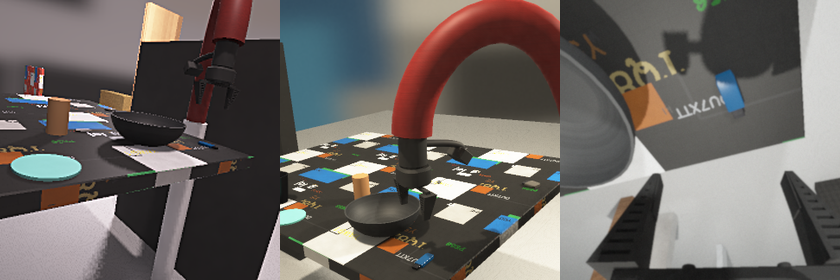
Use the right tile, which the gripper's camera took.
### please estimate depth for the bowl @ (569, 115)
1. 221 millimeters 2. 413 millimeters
1

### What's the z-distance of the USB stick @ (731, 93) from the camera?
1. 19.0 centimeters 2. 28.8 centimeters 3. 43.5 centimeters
1

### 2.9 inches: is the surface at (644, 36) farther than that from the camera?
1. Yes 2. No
1

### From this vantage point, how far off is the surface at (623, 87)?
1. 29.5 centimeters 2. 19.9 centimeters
2

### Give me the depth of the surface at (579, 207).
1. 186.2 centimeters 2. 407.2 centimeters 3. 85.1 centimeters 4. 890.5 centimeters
1

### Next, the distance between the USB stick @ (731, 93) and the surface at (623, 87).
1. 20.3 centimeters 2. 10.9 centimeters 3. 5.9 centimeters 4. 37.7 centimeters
2

